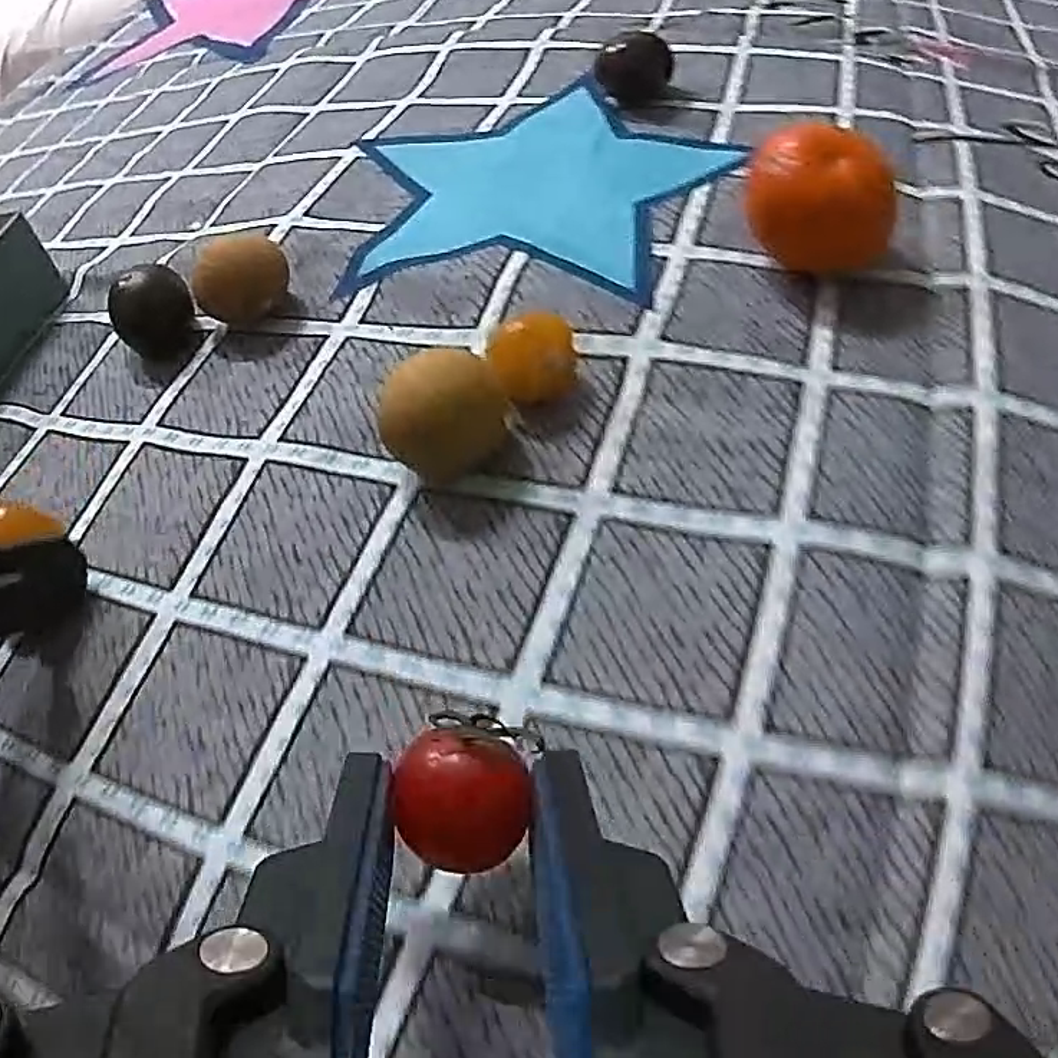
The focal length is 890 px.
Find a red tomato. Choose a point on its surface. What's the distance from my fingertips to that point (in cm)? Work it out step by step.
Where the fingertips would meet: at (462, 804), depth: about 12.9 cm
Red tomato: at (460, 801), depth: about 10.8 cm
Forward = object depth - fingertip depth = 10.8 - 12.9 = -2.1 cm
Right of the fingertips: about 0.0 cm
Down from the fingertips: about -0.6 cm
Total distance = sqrt(forward^2 + right^2 + down^2) = sqrt((-2.1)^2 + 0.0^2 + (-0.6)^2) = 2.2 cm
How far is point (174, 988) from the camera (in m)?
0.067
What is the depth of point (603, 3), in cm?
32.3
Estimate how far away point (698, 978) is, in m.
0.070
